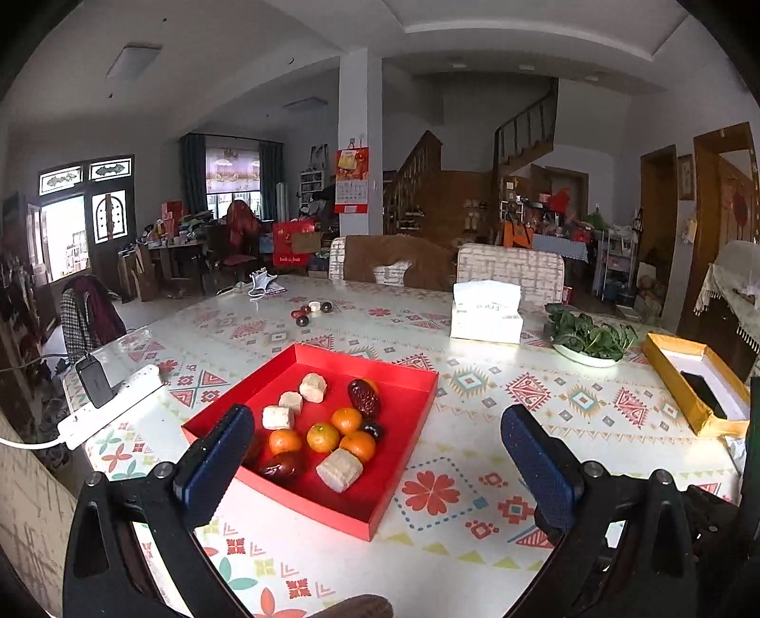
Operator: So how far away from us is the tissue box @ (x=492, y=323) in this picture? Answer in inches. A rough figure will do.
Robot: 20 inches
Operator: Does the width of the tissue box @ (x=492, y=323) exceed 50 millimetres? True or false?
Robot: True
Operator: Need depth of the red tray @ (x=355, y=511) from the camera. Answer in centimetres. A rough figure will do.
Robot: 22 centimetres
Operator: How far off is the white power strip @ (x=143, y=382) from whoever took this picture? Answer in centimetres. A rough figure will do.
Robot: 34 centimetres
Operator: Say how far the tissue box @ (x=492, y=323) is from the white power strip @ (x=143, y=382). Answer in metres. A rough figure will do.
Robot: 0.61 metres
